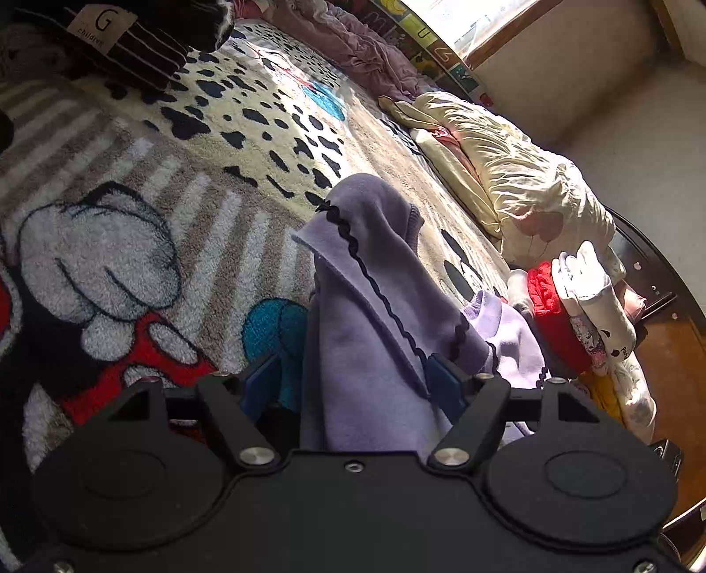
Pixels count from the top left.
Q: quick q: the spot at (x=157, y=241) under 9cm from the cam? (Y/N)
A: N
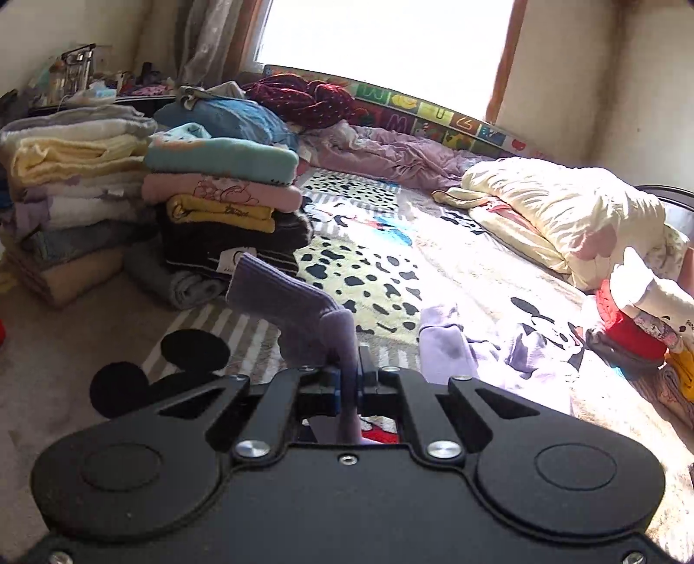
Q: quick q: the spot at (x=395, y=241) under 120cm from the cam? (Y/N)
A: Y
